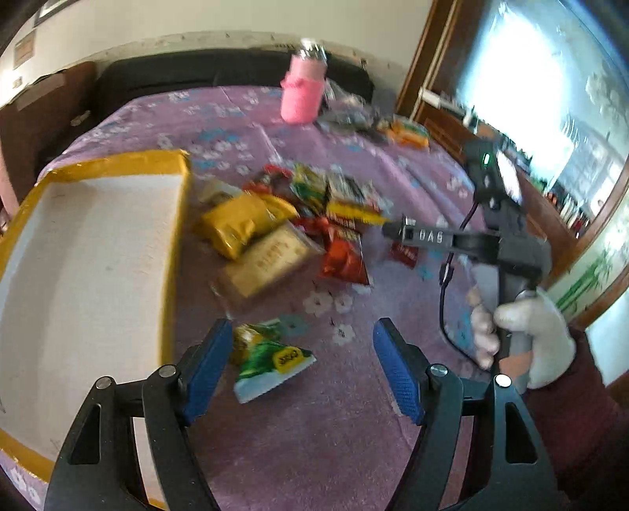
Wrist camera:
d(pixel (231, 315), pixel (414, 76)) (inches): 73.4
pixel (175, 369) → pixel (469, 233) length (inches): 7.6
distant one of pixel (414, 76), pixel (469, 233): pixel (414, 76)
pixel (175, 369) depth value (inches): 2.8
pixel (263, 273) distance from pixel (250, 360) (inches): 3.1
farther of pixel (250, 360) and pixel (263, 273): pixel (263, 273)
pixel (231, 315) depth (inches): 7.1
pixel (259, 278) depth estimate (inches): 7.5
